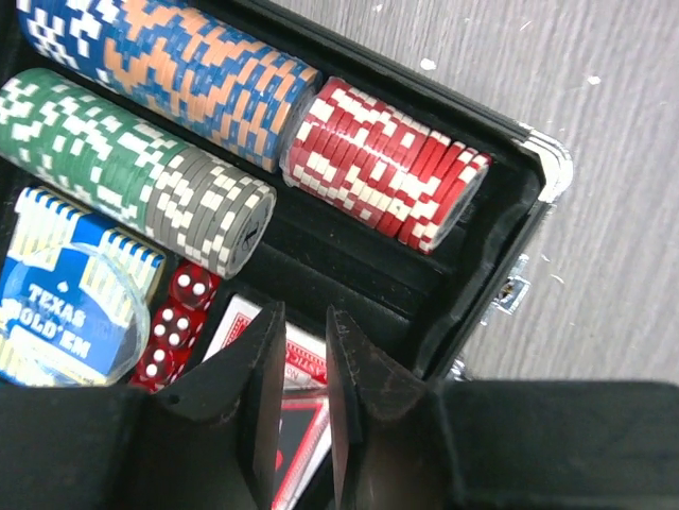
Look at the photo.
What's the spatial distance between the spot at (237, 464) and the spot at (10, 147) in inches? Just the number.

6.3

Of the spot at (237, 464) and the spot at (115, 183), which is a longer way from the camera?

spot at (115, 183)

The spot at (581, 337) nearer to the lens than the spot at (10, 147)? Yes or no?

No.

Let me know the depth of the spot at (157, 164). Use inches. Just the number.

6.2

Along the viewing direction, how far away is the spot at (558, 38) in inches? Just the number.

7.0

